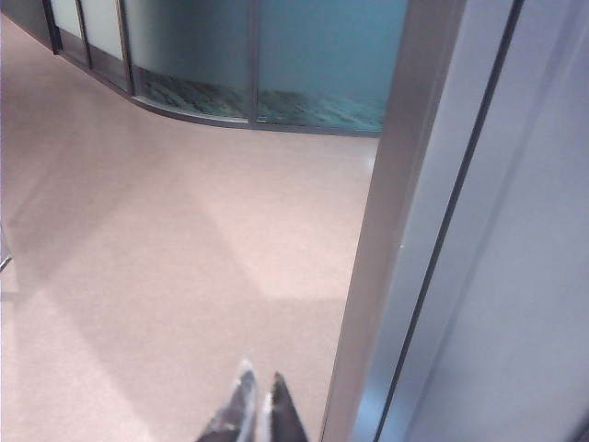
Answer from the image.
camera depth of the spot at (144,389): 4 feet.
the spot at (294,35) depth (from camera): 8 feet.
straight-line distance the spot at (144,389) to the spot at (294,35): 7 feet.
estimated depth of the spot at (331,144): 8 feet.
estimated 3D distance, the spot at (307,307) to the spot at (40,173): 5 feet.
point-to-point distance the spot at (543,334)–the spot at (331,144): 8 feet.
